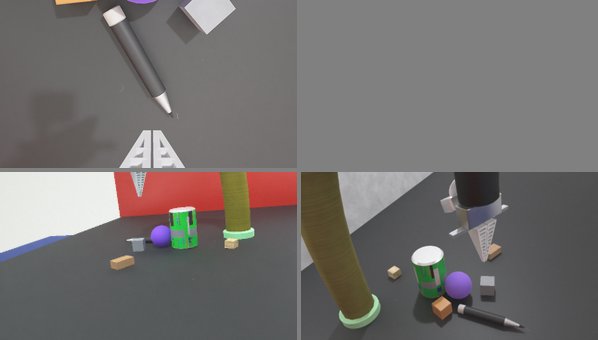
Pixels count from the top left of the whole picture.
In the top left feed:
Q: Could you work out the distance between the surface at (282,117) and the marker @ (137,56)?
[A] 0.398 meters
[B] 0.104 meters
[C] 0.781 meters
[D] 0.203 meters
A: [D] 0.203 meters
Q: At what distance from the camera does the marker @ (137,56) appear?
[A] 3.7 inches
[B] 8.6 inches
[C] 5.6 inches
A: [B] 8.6 inches
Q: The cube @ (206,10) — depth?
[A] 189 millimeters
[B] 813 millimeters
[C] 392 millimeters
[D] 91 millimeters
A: [A] 189 millimeters
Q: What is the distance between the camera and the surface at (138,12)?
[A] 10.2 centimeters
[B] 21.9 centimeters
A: [B] 21.9 centimeters
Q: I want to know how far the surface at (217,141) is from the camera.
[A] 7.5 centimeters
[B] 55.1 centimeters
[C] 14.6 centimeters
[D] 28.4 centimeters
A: [D] 28.4 centimeters
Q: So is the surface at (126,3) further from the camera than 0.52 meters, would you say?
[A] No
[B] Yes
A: [A] No
